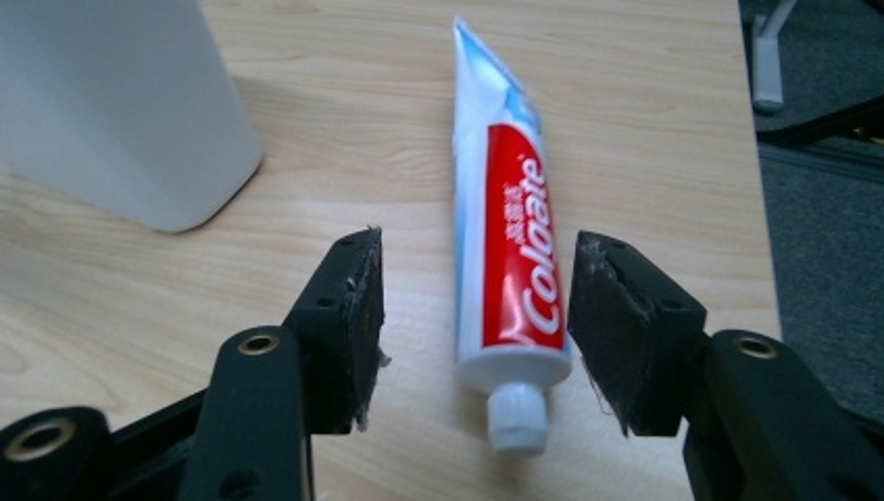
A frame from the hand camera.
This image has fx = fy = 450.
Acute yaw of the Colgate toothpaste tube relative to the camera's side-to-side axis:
90°
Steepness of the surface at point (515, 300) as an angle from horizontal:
5°
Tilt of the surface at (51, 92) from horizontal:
87°
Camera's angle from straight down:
36°
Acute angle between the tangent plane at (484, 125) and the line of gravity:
62°
